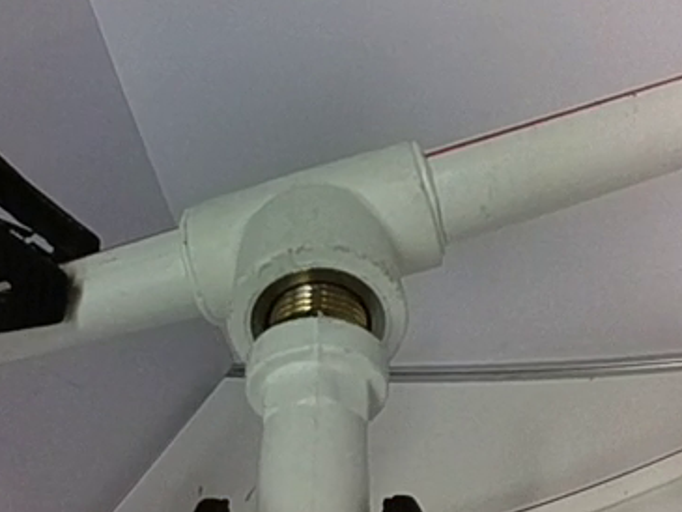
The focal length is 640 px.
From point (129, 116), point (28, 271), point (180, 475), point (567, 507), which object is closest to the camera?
point (28, 271)

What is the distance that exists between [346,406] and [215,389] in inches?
30.04

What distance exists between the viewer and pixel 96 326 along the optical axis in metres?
0.170

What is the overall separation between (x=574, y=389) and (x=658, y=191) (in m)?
0.218

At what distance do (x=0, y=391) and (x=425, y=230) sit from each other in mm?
571

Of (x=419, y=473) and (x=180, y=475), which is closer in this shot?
(x=419, y=473)

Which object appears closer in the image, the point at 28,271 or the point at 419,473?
the point at 28,271

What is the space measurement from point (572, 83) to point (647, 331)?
281 millimetres

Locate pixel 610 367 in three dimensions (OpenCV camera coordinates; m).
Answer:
(0.288, 0.122, 0.645)

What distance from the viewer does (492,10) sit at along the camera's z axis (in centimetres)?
54.1

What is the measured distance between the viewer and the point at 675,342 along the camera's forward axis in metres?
0.630

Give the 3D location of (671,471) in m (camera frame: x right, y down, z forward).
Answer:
(0.278, 0.186, 0.477)

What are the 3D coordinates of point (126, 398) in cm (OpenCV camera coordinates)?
(-25.1, 17.2, 72.0)

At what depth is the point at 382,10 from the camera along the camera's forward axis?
22.77 inches

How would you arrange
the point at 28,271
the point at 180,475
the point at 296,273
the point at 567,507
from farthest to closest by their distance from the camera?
the point at 180,475 → the point at 567,507 → the point at 28,271 → the point at 296,273

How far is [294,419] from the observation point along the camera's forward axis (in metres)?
0.108

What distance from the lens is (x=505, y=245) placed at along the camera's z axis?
0.656m

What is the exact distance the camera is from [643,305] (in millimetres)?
625

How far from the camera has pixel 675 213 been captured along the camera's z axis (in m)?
0.568

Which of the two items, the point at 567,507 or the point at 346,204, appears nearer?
the point at 346,204

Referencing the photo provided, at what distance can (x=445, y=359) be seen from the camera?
75.6 centimetres

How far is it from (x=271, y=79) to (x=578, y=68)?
0.315 metres

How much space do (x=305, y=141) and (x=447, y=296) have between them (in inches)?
9.14
